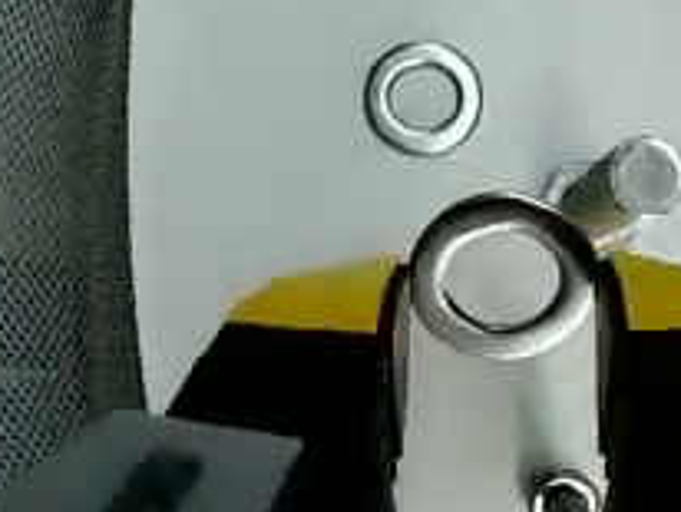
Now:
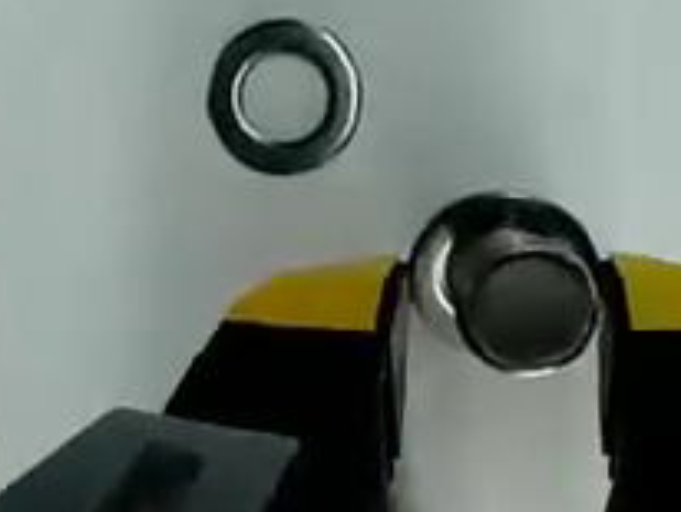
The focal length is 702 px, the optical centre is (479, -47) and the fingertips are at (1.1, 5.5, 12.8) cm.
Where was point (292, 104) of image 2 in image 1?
[429, 104]
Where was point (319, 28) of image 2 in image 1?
[445, 48]
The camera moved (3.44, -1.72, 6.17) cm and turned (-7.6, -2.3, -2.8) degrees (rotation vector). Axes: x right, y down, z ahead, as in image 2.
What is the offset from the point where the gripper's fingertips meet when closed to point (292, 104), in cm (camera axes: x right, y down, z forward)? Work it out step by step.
In image 1: (429, 104)
Lens distortion: small
Without the rotation = (429, 104) rotated by (7.6, 2.3, 2.8) degrees = (453, 7)
Disparity in x = 453 - 292 = 161 px
Pixels from centre = 453 - 479 = -26 px
Depth = (focal length * move right - pixels from centre * move ahead) / disparity = (702 * 3.44 - (-26) * 6.17) / 161 = (2414.88 - (-160.42)) / 161 = 2575.3 / 161 = 16.0 cm
Right of the camera ≈ -4.4 cm
Down from the camera ≈ 3.6 cm
From the fingertips = (right, down, depth) - fingertips = (-4.4, 3.6, 16.0) - (1.1, 5.5, 12.8) = (-5.5, -1.9, 3.2) cm
Would closing now pinch that exact spot? no
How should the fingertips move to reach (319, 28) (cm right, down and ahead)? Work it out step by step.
In image 1: (445, 48)
Lens distortion: small
Without the rotation = (445, 48) rotated by (7.6, 2.3, 2.8) degrees = (471, -47)
Disparity in x = 471 - 319 = 152 px
Pixels from centre = 471 - 479 = -8 px
Depth = (focal length * move right - pixels from centre * move ahead) / disparity = (702 * 3.44 - (-8) * 6.17) / 152 = (2414.88 - (-49.36)) / 152 = 2464.24 / 152 = 16.2 cm
Right of the camera = (x - centre x) * depth / focal length = (319 - 479) * 16.2 / 702 = -3.7 cm
Down from the camera = (y - centre y) * depth / focal length = (28 - (-47)) * 16.2 / 702 = 1.7 cm
From the fingertips = (right, down, depth) - fingertips = (-3.7, 1.7, 16.2) - (1.1, 5.5, 12.8) = (-4.8, -3.8, 3.4) cm
Would closing now pinch that exact spot? no
